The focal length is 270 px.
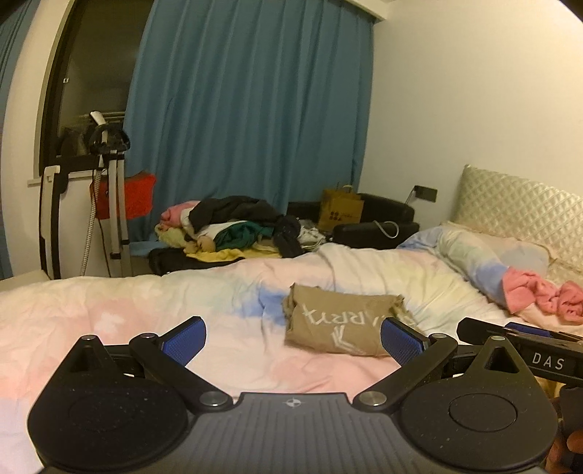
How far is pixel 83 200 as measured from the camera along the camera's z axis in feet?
4.278

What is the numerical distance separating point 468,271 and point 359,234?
0.680 meters

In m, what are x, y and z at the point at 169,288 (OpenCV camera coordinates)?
(-0.312, 0.088, 0.631)

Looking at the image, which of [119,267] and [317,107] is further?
[317,107]

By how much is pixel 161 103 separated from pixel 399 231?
5.411ft

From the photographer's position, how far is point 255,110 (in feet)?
5.295

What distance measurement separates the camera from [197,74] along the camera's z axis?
4.326ft

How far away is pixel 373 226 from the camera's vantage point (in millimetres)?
1499

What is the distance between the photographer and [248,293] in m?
0.667

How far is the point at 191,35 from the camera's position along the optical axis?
118.2cm

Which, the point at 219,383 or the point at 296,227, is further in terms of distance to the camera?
the point at 296,227

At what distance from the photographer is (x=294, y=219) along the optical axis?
5.273ft

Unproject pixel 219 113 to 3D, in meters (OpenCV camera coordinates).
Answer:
(-0.469, -0.892, 1.512)

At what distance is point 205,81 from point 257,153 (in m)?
0.612

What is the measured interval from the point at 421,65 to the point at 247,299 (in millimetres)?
1998

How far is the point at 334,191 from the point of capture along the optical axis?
77.46 inches

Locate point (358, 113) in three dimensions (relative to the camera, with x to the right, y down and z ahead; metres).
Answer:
(0.533, -1.159, 1.986)

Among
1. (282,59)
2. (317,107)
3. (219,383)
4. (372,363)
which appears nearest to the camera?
(219,383)

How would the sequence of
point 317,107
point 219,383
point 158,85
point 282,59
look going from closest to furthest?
point 219,383 → point 158,85 → point 282,59 → point 317,107

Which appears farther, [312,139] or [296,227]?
[312,139]

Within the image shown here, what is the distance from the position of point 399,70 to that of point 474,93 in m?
0.678

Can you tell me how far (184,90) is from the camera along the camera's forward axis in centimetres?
133.4

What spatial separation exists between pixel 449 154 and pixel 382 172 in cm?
61.7
